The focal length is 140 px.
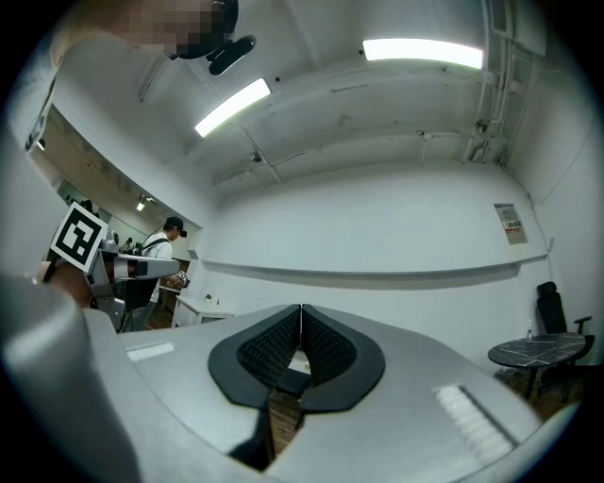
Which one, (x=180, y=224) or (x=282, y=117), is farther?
(x=282, y=117)

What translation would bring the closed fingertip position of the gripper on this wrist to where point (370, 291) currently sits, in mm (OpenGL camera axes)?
(693, -506, -1217)

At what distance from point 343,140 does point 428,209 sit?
136.8 centimetres

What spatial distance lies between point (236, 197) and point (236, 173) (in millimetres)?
567

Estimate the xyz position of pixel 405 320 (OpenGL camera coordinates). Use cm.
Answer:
(96.3, -79.4, -106.0)

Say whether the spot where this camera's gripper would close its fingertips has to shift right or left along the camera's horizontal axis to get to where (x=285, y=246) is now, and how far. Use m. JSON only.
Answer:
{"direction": "left", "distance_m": 0.217}

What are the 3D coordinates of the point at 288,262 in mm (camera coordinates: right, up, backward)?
(-176, -312, -1657)

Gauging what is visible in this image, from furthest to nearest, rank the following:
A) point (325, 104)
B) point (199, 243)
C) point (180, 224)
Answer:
1. point (199, 243)
2. point (325, 104)
3. point (180, 224)

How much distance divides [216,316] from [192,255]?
1.625 metres

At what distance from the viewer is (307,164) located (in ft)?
6.956

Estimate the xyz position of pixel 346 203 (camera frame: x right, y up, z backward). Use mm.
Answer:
(550, 418, -1731)

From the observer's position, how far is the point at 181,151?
6.921 ft

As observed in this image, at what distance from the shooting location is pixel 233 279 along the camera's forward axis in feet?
6.815

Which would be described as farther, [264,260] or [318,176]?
[318,176]

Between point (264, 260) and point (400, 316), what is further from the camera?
point (264, 260)

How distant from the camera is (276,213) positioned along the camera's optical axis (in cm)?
213.7

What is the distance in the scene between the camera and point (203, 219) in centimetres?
261.8

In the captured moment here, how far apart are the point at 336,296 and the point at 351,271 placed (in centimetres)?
33.7

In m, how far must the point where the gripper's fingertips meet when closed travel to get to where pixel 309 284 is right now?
1.591

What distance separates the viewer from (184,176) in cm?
221.6

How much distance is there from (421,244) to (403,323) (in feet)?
2.540

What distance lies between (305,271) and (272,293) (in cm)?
57.3

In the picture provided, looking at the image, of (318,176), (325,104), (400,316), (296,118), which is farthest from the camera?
(318,176)

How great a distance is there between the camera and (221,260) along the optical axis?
7.064ft

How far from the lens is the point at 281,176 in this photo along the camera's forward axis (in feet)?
7.926

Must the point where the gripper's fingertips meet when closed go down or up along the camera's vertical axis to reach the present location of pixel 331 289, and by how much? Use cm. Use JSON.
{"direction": "down", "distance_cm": 52.5}

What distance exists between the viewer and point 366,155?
178.5cm
